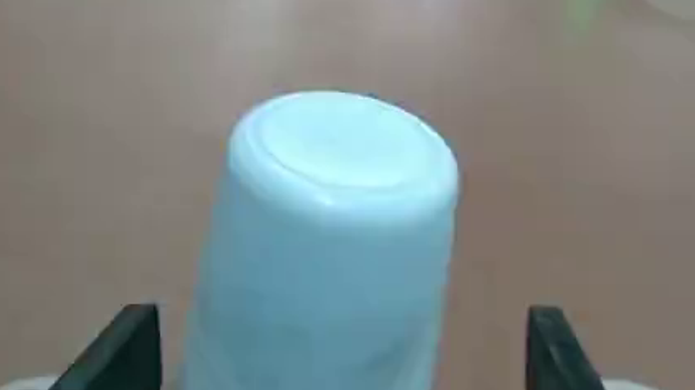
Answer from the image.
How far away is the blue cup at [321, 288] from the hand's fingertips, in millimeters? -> I estimate 20 millimeters.
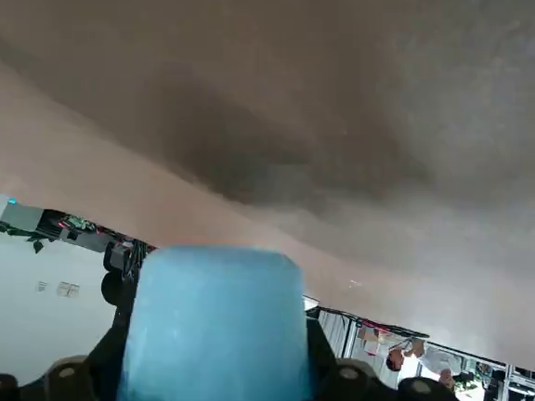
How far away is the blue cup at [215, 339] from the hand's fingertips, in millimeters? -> I estimate 60 millimeters.
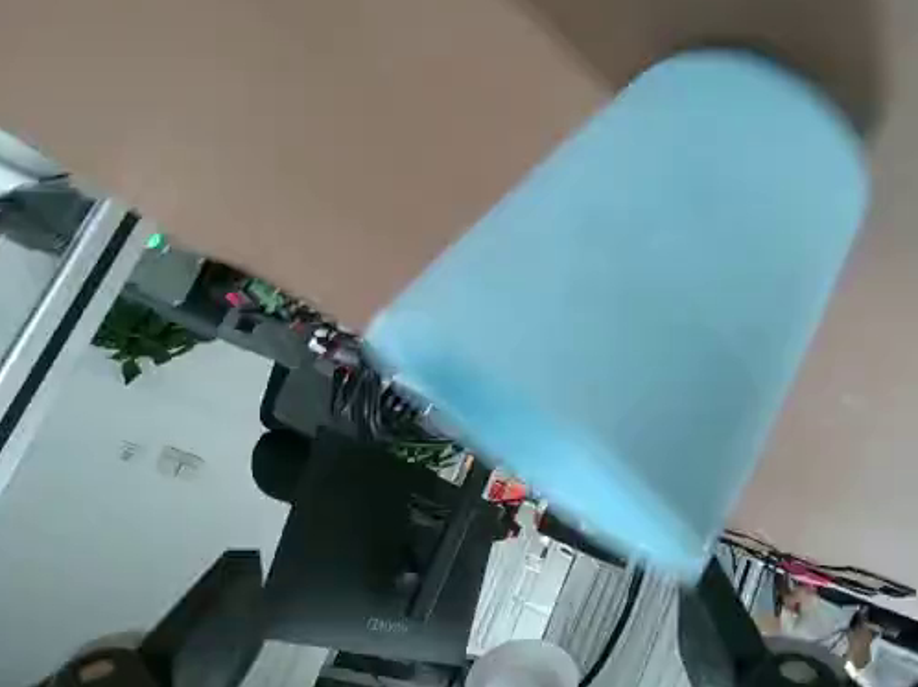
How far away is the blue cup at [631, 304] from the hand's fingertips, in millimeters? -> I estimate 75 millimeters.
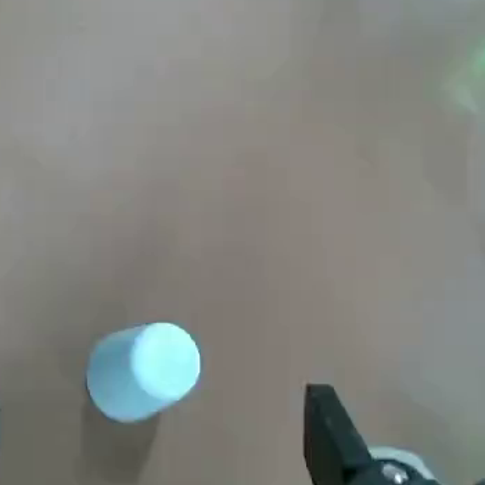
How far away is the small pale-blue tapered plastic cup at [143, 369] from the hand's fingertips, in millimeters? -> I estimate 239 millimeters.
